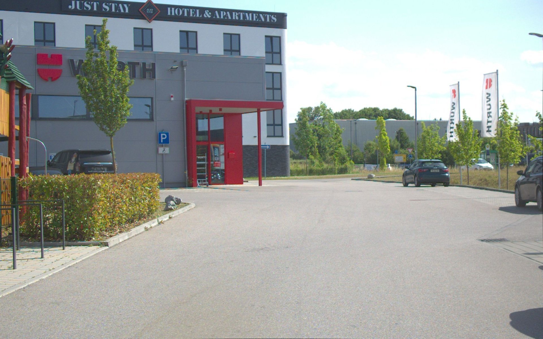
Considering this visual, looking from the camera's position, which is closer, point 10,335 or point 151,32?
point 10,335

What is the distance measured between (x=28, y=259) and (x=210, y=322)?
5879 millimetres

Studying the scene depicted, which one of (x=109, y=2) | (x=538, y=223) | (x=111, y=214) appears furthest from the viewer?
(x=109, y=2)

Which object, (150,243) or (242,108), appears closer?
(150,243)

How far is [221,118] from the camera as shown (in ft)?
177

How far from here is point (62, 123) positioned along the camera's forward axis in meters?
45.4

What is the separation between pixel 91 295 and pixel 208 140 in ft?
142

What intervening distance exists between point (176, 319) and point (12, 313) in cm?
158

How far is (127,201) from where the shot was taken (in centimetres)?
1841

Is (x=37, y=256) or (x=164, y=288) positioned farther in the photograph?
(x=37, y=256)

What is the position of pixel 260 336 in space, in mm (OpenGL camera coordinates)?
(-76, -1408, -8075)

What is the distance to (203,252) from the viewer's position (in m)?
15.2

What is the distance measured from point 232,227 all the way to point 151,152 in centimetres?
2746

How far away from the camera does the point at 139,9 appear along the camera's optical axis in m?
78.8

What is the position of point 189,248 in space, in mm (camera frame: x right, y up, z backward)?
(-1306, -1346, -15861)

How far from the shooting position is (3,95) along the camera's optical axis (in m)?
20.8

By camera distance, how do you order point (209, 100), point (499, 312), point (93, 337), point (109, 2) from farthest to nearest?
point (109, 2)
point (209, 100)
point (499, 312)
point (93, 337)

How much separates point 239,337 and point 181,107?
4088cm

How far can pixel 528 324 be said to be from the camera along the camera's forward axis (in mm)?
8749

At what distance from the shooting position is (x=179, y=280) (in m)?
11.6

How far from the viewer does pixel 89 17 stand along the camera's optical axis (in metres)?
76.9

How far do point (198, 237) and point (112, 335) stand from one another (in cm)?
1033

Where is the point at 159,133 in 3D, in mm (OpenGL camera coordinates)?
(-5410, 1588, -47769)
